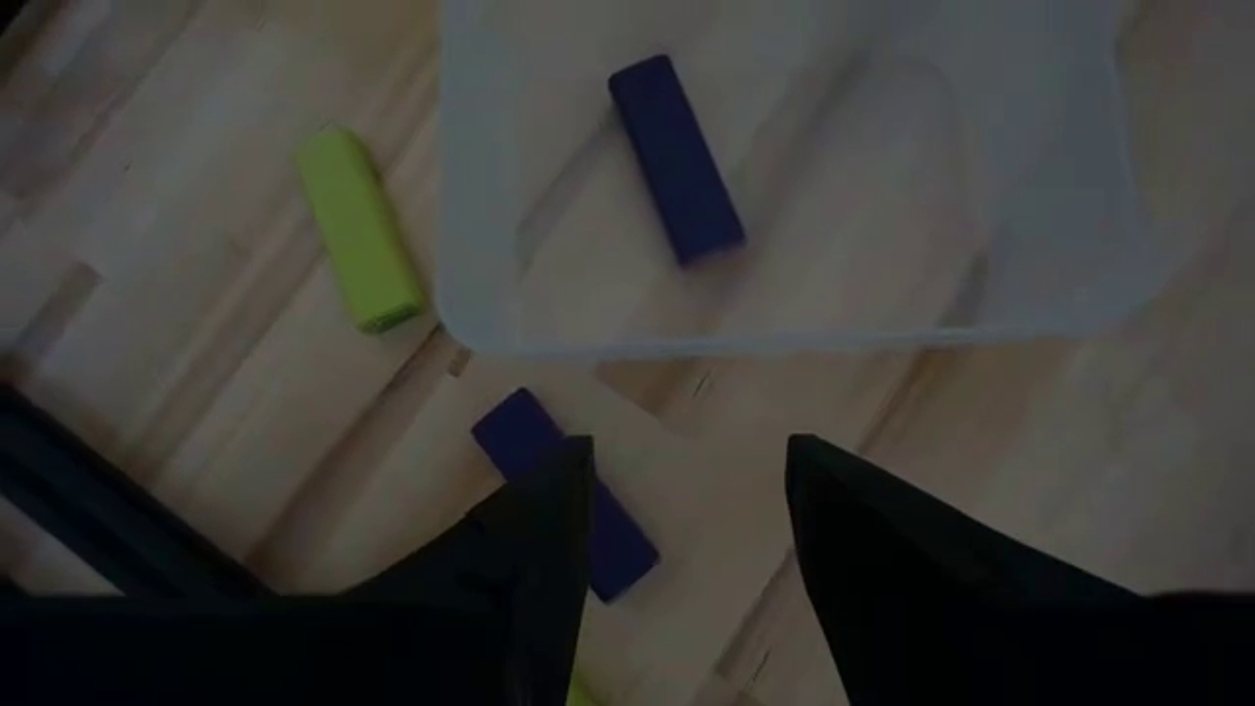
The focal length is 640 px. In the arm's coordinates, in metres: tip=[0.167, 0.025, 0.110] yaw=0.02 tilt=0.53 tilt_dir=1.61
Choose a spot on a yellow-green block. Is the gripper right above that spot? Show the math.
Yellow-green block: pixel (359, 230)
Going straight down, the gripper lands at: (667, 472)
Error right in the image ≈ -0.111 m
Error up in the image ≈ 0.087 m
Image right, in the arm's axes = (cos(yaw), sin(yaw)) = (cos(0.02), sin(0.02)) = (1.000, 0.020)
Image up, in the arm's axes = (-sin(yaw), cos(yaw)) = (-0.020, 1.000)
Move = error right × image right + error up × image up = -0.111 × (1.000, 0.020) + 0.087 × (-0.020, 1.000) = (-0.113, 0.085) m
Target = tip + move = (0.167, 0.025) + (-0.113, 0.085) = (0.054, 0.110) m
Distance to move = √((-0.113)² + 0.085²) = 0.141 m
Lined up (within 0.02 m)? 0.141 ≥ 0.02, so no
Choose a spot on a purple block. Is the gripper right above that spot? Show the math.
Purple block: pixel (677, 157)
Going straight down, the gripper lands at: (667, 472)
Error right in the image ≈ 0.004 m
Error up in the image ≈ 0.110 m
Image right, in the arm's axes = (cos(yaw), sin(yaw)) = (cos(0.02), sin(0.02)) = (1.000, 0.020)
Image up, in the arm's axes = (-sin(yaw), cos(yaw)) = (-0.020, 1.000)
Move = error right × image right + error up × image up = 0.004 × (1.000, 0.020) + 0.110 × (-0.020, 1.000) = (0.002, 0.110) m
Target = tip + move = (0.167, 0.025) + (0.002, 0.110) = (0.169, 0.135) m
Distance to move = √(0.002² + 0.110²) = 0.110 m
Lined up (within 0.02 m)? 0.110 ≥ 0.02, so no
